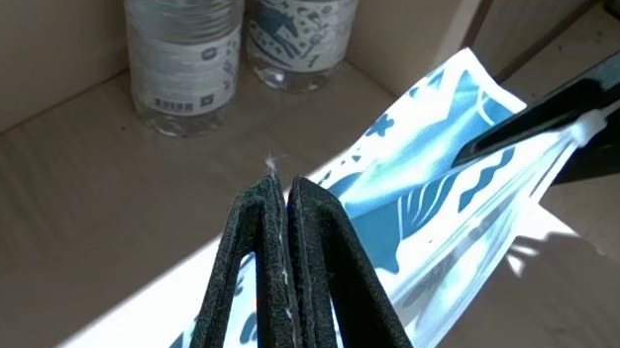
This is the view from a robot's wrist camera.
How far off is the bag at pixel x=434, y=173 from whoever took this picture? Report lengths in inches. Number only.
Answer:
9.6
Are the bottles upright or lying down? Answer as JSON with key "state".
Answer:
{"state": "upright"}
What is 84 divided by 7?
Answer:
84 divided by 7 is 12.
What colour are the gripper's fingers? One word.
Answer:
Black
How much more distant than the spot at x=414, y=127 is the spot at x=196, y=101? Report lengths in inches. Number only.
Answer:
5.5
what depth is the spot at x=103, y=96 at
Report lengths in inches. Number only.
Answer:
17.2
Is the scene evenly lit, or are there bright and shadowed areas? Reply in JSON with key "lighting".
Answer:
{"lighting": "bright and shadowed areas"}
